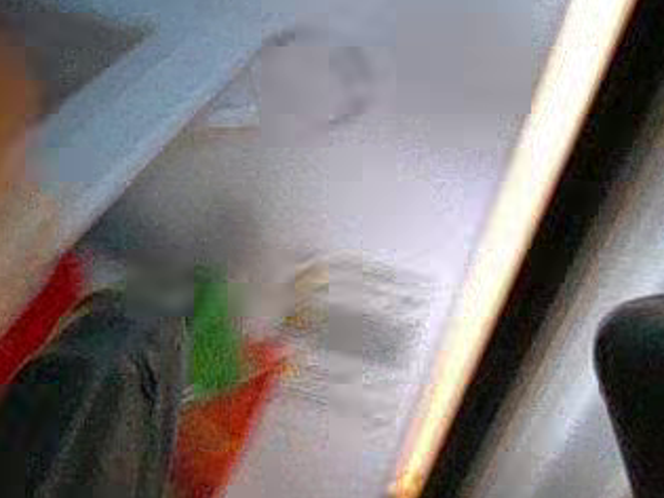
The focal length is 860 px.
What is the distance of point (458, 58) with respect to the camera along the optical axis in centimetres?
33.6

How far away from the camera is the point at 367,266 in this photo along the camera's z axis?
405 millimetres

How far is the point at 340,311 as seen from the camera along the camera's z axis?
1.392 feet

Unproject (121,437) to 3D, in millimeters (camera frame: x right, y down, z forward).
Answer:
(-18, 16, 75)

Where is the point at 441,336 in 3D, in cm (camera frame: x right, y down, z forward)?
(5.3, 4.3, 42.0)

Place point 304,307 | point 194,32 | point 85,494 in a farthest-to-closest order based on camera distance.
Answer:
point 304,307, point 194,32, point 85,494

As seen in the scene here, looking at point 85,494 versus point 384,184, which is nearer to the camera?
point 85,494

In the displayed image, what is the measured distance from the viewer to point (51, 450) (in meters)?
0.065

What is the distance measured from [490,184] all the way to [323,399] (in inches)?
6.39

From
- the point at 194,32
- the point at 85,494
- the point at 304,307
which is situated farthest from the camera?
the point at 304,307

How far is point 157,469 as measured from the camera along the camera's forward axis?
0.294 feet

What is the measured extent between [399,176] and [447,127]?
0.032 metres

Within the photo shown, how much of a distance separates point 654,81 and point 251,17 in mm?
155

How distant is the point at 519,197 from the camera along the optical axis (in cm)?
36.6

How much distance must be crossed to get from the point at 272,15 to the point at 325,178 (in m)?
0.075

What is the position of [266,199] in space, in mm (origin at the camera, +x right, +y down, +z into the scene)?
(-29, -22, 393)

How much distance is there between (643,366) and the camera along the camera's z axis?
0.093m

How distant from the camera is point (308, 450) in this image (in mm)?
493

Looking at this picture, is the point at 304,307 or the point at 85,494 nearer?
the point at 85,494

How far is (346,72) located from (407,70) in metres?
0.025

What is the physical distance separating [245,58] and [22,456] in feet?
0.985

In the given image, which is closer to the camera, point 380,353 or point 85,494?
point 85,494

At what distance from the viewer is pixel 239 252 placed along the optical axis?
1.359ft
